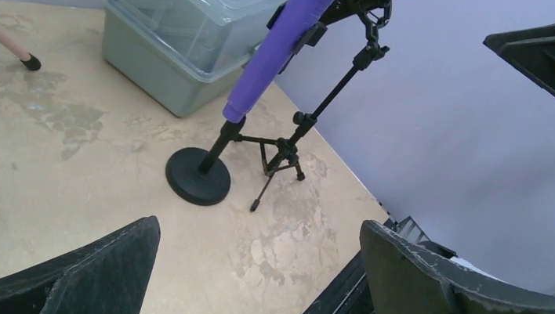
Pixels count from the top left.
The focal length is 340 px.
- Pixel x=527, y=288 or pixel x=90, y=81: which one is farther away from the camera? Tell me briefly.
- Pixel x=527, y=288, by depth.
- I'm trying to tell which is farther from the camera, pixel x=350, y=235 or pixel x=373, y=103. Answer in a sentence.
- Pixel x=373, y=103 is more distant.
- Tell me the distance from the viewpoint to pixel x=132, y=49. Tell me briefly.
- 56.1 cm from the camera.
- what is distance of pixel x=92, y=202 to the camera
Tell me briefly.
- Maybe 43.5 cm.
- Camera-to-pixel x=67, y=146 range? Tell me briefly.
- Depth: 46.5 cm.
- Give the 3D distance separating pixel x=90, y=81 and pixel x=373, y=103. Tell me briefly.
- About 61.0 cm apart.
